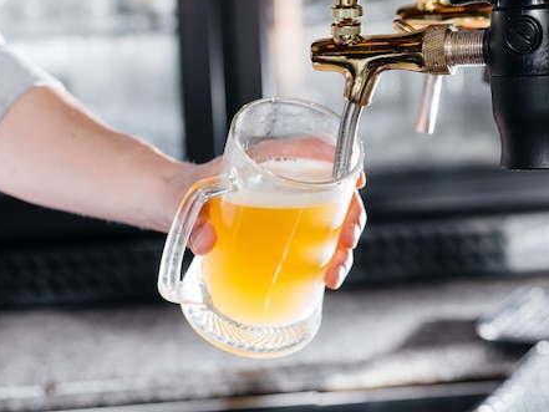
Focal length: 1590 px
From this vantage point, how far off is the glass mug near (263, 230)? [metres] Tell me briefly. Maybe 1.06 m.
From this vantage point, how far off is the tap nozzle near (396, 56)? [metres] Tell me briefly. Maybe 0.96 m.
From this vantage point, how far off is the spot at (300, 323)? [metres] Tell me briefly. Maybe 1.12 m.
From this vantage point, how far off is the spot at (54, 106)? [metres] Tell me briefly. Maybe 1.37 m.
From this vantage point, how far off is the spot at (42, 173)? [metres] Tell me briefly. Maybe 1.36 m.
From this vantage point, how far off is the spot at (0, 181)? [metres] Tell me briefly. Maybe 1.39 m.
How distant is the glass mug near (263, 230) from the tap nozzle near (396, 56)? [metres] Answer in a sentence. That's roughly 0.17 m.
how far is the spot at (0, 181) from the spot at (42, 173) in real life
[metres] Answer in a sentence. That's roughly 0.06 m.
